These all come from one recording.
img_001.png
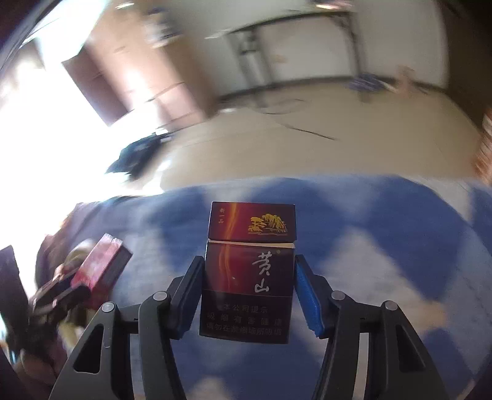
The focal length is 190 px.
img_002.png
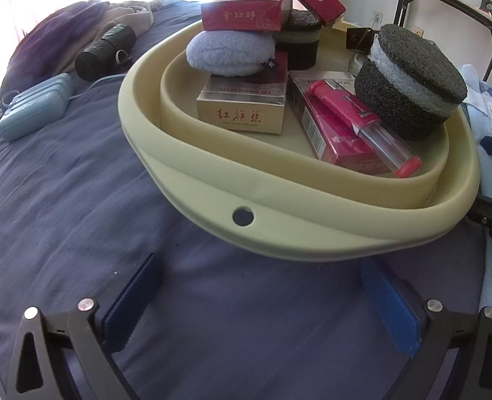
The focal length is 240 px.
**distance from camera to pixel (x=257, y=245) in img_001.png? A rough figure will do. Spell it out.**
one hundred seven millimetres

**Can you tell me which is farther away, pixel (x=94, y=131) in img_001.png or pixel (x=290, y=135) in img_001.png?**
pixel (x=94, y=131) in img_001.png

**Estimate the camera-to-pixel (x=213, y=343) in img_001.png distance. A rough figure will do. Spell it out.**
one hundred eighty-four millimetres

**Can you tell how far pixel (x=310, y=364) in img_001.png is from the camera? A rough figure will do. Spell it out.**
one hundred thirty-one millimetres

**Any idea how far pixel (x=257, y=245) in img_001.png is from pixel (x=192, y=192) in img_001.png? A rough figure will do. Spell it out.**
two hundred fifty-six millimetres

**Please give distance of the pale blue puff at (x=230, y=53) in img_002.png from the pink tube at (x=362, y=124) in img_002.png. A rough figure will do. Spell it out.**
seventy-five millimetres

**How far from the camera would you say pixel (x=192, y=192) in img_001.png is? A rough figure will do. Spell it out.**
three hundred thirty-five millimetres

